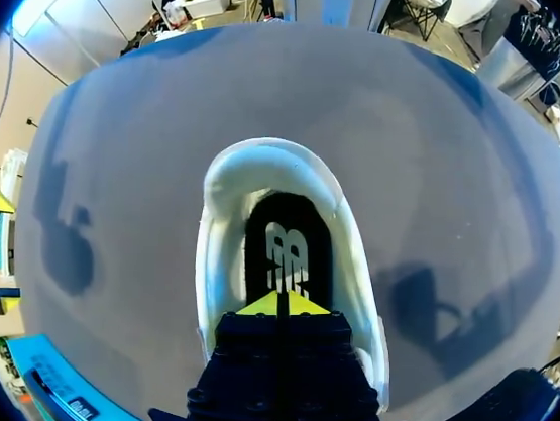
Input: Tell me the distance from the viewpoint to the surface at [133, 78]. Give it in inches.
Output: 9.4 in
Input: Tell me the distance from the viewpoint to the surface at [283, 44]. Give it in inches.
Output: 8.7 in
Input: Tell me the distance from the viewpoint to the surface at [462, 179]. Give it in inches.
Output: 6.8 in
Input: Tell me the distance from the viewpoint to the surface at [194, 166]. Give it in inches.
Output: 7.8 in
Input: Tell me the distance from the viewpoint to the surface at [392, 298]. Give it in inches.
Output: 6.4 in
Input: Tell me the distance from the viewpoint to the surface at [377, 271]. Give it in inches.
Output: 6.7 in
